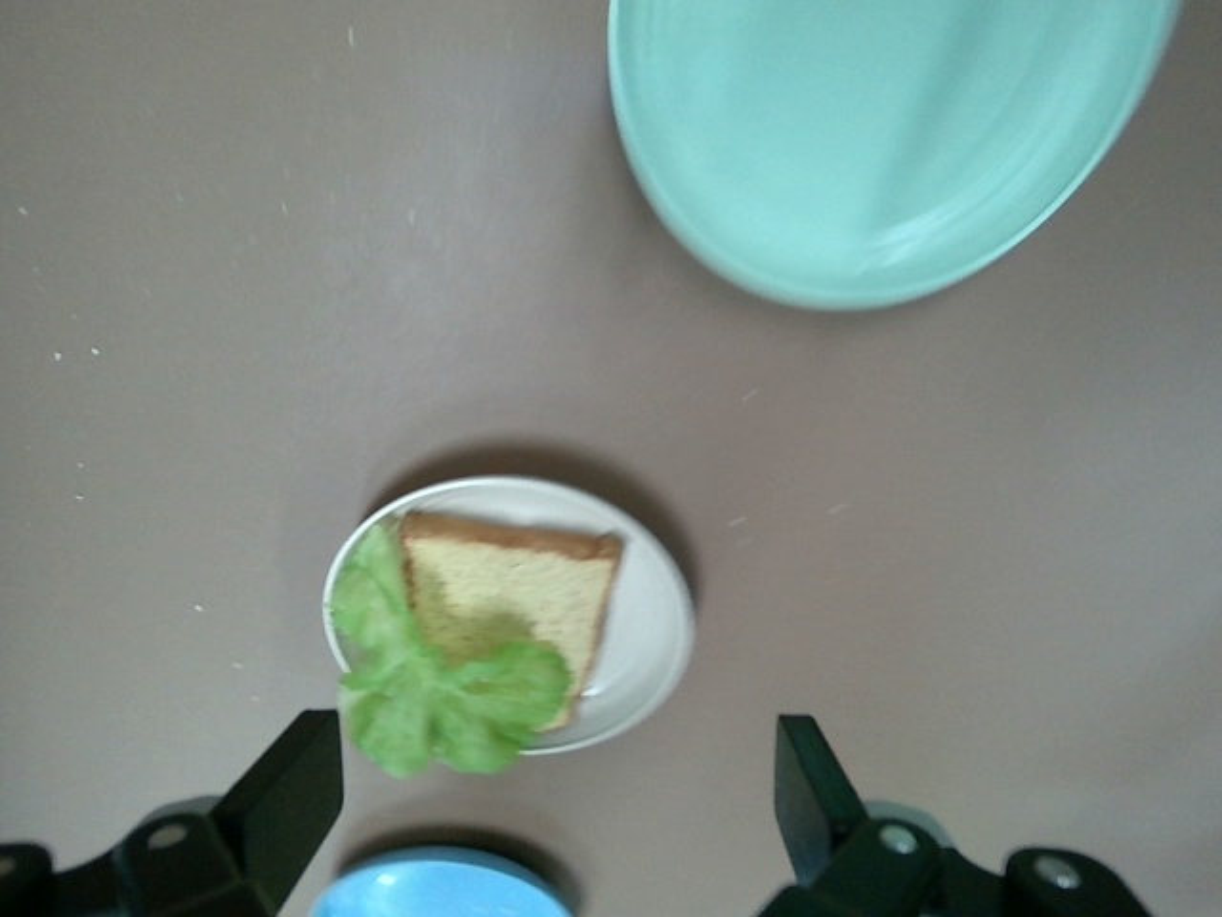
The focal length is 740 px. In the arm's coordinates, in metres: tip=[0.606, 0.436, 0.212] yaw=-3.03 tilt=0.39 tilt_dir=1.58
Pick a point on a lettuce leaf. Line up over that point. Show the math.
Lettuce leaf: at (417, 707)
Going straight down, the gripper lands at: (604, 366)
Offset right in the image ≈ -0.107 m
Offset up in the image ≈ -0.186 m
Image right, in the arm's axes = (cos(yaw), sin(yaw)) = (cos(-3.03), sin(-3.03)) = (-0.994, -0.111)
Image up, in the arm's axes = (-sin(yaw), cos(yaw)) = (0.111, -0.994)
Move = offset right × image right + offset up × image up = -0.107 × (-0.994, -0.111) + (-0.186) × (0.111, -0.994) = (0.086, 0.197) m
New position = tip + move = (0.606, 0.436) + (0.086, 0.197) = (0.692, 0.633) m
Length of the move = √(0.086² + 0.197²) = 0.215 m
Already lined up (within 0.02 m)? 0.215 ≥ 0.02, so no
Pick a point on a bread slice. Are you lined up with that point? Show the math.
Bread slice: at (537, 583)
Going straight down, the gripper lands at: (604, 366)
Offset right in the image ≈ -0.038 m
Offset up in the image ≈ -0.118 m
Image right, in the arm's axes = (cos(yaw), sin(yaw)) = (cos(-3.03), sin(-3.03)) = (-0.994, -0.111)
Image up, in the arm's axes = (-sin(yaw), cos(yaw)) = (0.111, -0.994)
Move = offset right × image right + offset up × image up = -0.038 × (-0.994, -0.111) + (-0.118) × (0.111, -0.994) = (0.025, 0.122) m
New position = tip + move = (0.606, 0.436) + (0.025, 0.122) = (0.631, 0.558) m
Length of the move = √(0.025² + 0.122²) = 0.125 m
Lined up (within 0.02 m)? 0.125 ≥ 0.02, so no
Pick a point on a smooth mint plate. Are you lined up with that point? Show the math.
Smooth mint plate: at (846, 153)
Going straight down, the gripper lands at: (604, 366)
Offset right in the image ≈ 0.101 m
Offset up in the image ≈ 0.096 m
Image right, in the arm's axes = (cos(yaw), sin(yaw)) = (cos(-3.03), sin(-3.03)) = (-0.994, -0.111)
Image up, in the arm's axes = (-sin(yaw), cos(yaw)) = (0.111, -0.994)
Move = offset right × image right + offset up × image up = 0.101 × (-0.994, -0.111) + 0.096 × (0.111, -0.994) = (-0.090, -0.107) m
New position = tip + move = (0.606, 0.436) + (-0.090, -0.107) = (0.516, 0.329) m
Length of the move = √((-0.090)² + (-0.107)²) = 0.140 m
Lined up (within 0.02 m)? 0.140 ≥ 0.02, so no
